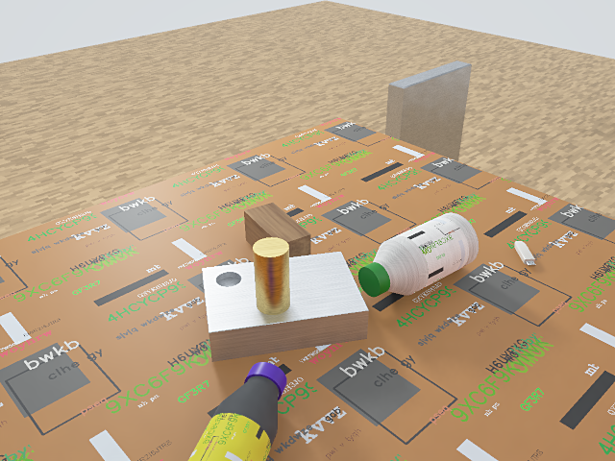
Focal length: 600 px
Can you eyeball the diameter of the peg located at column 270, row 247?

3.0 cm

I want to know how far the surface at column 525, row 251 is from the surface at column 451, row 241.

11.1 cm

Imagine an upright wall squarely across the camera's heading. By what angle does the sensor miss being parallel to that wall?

32°

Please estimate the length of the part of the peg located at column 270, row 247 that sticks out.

6.0 cm

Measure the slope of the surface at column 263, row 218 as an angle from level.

0°

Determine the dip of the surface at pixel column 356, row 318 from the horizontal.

90°

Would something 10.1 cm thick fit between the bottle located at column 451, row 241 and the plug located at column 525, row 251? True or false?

False

